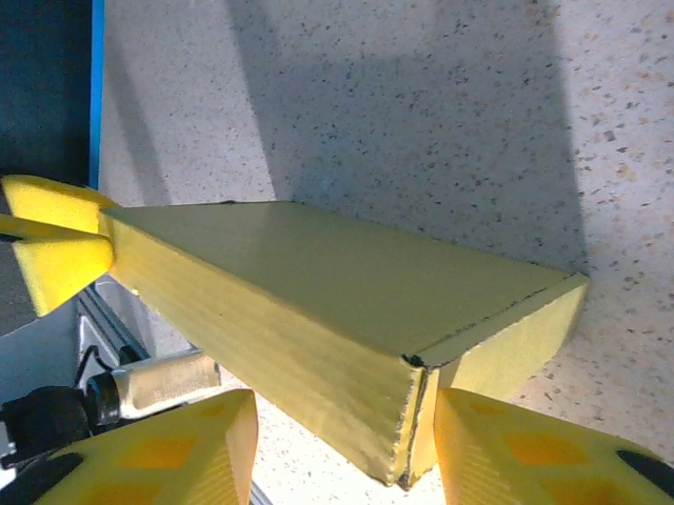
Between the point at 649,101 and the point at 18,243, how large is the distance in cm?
25.3

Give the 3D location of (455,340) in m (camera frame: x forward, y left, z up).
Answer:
(0.104, -0.030, -0.021)

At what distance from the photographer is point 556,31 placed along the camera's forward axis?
0.585ft

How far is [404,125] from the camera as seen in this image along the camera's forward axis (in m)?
0.235

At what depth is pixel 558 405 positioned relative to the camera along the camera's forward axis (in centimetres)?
19.1

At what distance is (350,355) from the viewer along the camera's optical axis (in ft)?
0.330

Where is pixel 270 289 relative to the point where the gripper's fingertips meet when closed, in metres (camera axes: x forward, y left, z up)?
(0.030, 0.022, 0.025)

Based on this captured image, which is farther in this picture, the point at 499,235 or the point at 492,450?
the point at 499,235

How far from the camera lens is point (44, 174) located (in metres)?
0.617

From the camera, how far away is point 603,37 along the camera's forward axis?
167 millimetres

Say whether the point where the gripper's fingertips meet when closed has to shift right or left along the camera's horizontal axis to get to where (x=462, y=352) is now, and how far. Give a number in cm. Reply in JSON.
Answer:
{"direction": "right", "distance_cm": 2.8}

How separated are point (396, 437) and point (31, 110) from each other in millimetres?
710

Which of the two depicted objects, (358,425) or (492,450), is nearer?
(492,450)

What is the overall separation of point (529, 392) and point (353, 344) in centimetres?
14.2

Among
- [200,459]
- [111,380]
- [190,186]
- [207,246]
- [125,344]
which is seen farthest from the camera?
[125,344]

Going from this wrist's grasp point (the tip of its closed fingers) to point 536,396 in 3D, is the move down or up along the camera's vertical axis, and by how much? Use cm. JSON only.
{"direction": "down", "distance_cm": 3.3}

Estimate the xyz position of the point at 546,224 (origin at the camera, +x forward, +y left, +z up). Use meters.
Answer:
(0.188, -0.095, 0.015)

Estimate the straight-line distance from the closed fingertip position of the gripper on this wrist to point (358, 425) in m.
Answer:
0.012

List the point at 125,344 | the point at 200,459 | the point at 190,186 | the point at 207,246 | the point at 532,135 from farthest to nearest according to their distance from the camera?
the point at 125,344
the point at 190,186
the point at 532,135
the point at 207,246
the point at 200,459

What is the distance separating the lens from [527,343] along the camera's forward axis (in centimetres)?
13.7

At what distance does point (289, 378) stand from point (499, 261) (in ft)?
0.390

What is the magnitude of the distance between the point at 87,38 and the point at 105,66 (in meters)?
0.103

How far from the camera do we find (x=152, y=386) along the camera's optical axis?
357 mm

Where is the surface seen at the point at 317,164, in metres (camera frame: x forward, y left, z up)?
(0.287, 0.015, 0.064)

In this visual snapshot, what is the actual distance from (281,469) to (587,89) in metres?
0.341

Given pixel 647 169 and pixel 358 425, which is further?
pixel 647 169

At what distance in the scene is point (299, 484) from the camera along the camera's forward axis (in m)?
0.332
